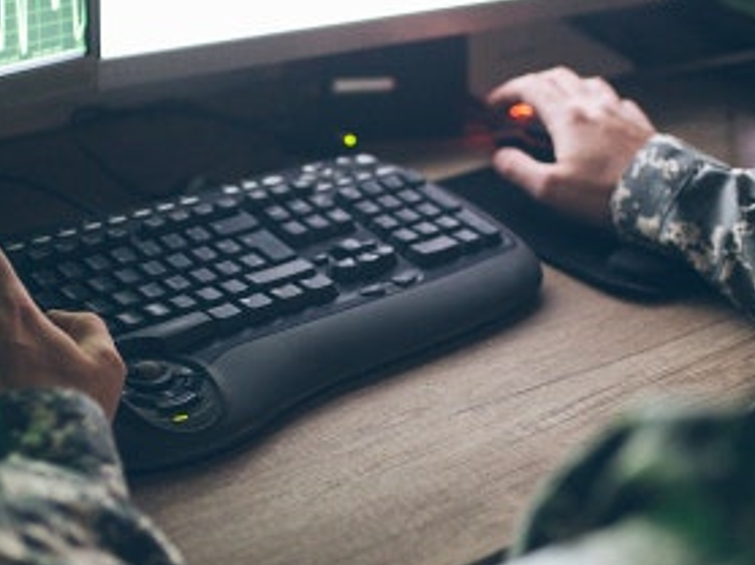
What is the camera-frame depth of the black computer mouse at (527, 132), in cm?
126.0
